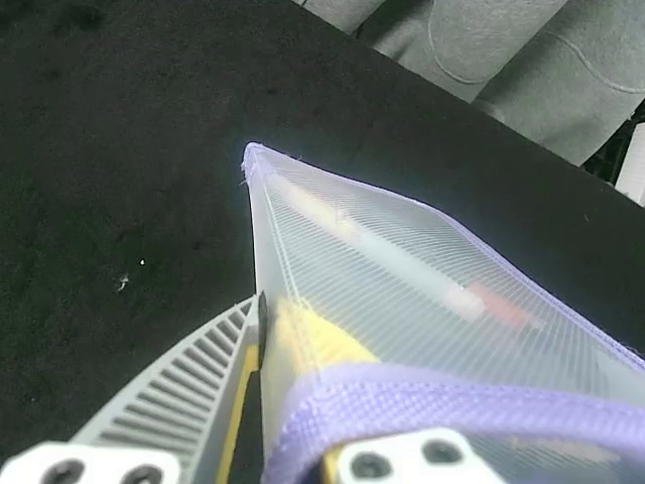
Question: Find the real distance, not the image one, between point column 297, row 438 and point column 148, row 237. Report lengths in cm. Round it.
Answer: ~26 cm

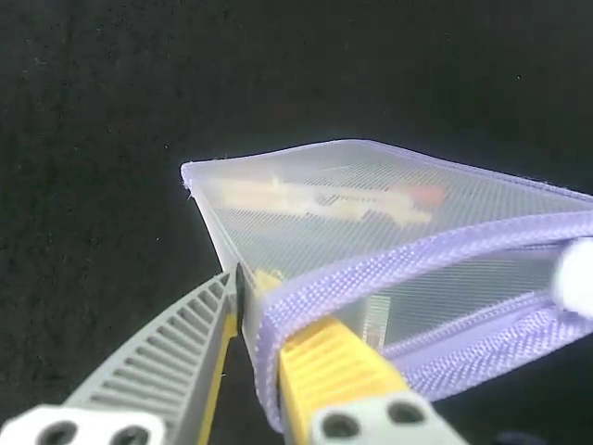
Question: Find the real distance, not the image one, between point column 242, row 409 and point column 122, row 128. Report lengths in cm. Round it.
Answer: ~21 cm

